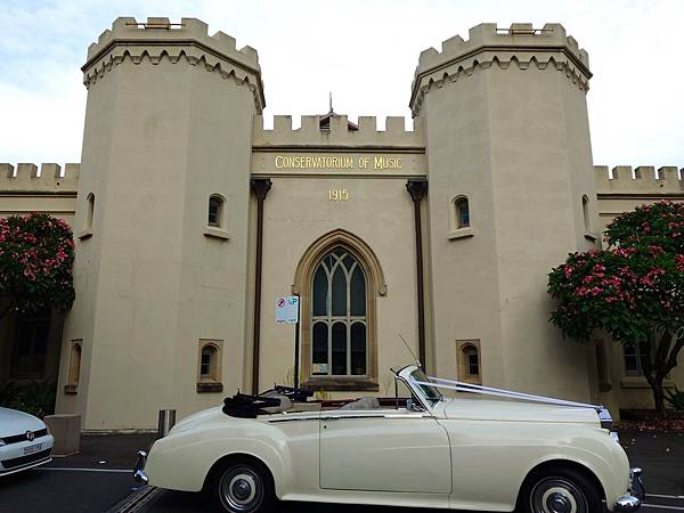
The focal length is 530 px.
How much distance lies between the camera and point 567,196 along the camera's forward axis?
11.7m

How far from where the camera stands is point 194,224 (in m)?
11.5

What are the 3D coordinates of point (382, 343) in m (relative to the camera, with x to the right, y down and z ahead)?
(0.94, 2.03, 12.27)

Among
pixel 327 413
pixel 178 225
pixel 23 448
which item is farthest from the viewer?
pixel 178 225

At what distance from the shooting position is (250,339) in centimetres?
1221

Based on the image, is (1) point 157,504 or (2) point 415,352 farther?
(2) point 415,352

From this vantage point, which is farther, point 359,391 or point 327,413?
point 359,391

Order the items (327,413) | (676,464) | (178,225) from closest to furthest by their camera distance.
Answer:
(327,413)
(676,464)
(178,225)

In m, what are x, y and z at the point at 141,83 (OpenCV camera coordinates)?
(-4.55, -3.93, 11.99)

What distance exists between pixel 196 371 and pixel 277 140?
19.6 feet

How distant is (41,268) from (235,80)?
6093mm

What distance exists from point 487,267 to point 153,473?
8353 millimetres

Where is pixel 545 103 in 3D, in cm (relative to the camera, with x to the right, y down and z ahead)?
(469, -353, 1213)

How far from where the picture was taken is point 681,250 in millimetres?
10930

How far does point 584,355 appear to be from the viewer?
11.1 metres

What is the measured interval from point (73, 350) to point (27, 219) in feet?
10.2

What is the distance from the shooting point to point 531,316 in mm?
11102

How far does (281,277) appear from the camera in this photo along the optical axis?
41.5 feet

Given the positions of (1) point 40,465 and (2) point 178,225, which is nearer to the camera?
(1) point 40,465

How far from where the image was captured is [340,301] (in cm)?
1289

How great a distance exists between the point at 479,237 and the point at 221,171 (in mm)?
6053

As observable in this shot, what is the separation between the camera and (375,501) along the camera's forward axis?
4590 mm

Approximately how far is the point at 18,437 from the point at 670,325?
34.6 ft
